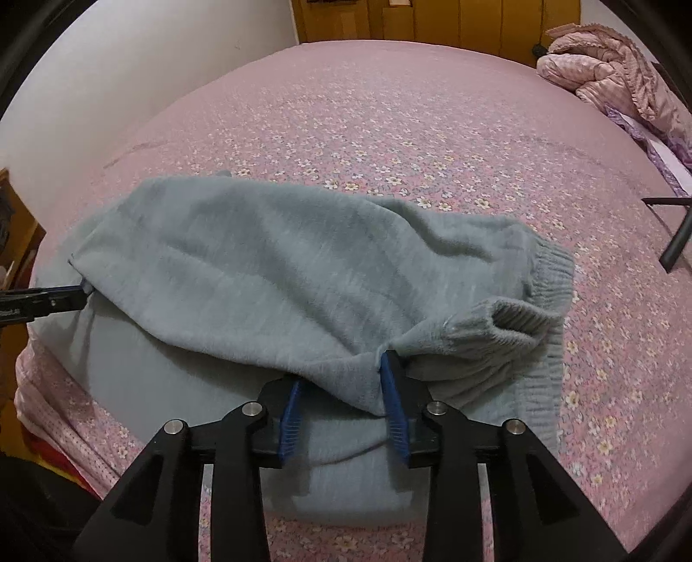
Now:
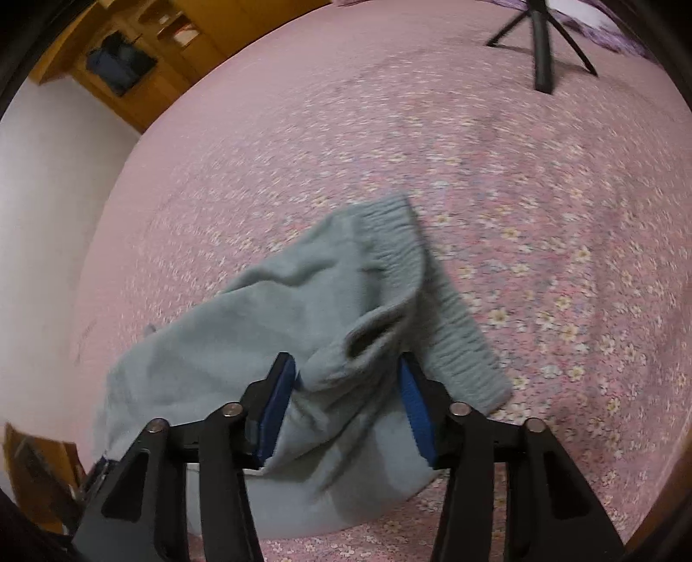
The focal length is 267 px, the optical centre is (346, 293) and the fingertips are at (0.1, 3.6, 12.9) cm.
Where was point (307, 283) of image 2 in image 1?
[450, 258]
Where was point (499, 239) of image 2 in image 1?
[599, 341]
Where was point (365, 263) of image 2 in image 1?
[527, 279]
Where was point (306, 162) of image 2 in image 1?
[483, 167]
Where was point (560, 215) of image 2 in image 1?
[636, 358]
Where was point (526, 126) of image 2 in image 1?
[644, 279]
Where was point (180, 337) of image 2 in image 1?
[273, 199]
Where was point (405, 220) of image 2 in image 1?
[570, 271]
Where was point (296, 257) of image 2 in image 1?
[454, 227]
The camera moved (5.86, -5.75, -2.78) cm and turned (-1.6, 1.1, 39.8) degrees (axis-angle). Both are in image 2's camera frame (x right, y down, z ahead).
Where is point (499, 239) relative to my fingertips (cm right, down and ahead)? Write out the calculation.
Match in image 1: (599, 341)
Lens distortion: too large to triangulate
Depth ≈ 15.8 cm
Right of the camera ≈ 10.4 cm
Down from the camera ≈ -3.7 cm
Offset = (right, down, depth) - fingertips = (10.4, -3.7, 15.8) - (0.1, 3.6, 12.9) = (10.3, -7.3, 2.9) cm
Between the fingers? no
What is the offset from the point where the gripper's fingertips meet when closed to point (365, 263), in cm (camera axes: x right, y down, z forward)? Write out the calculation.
Match in image 1: (527, 279)
Lens distortion: too large to triangulate
Depth ≈ 15.9 cm
Right of the camera = (x - centre x) × depth / focal length = (365 - 346) × 15.9 / 267 = 1.1 cm
Down from the camera = (y - centre y) × depth / focal length = (263 - 293) × 15.9 / 267 = -1.8 cm
Offset = (right, down, depth) - fingertips = (1.1, -1.8, 15.9) - (0.1, 3.6, 12.9) = (1.0, -5.4, 3.0) cm
Between the fingers? no
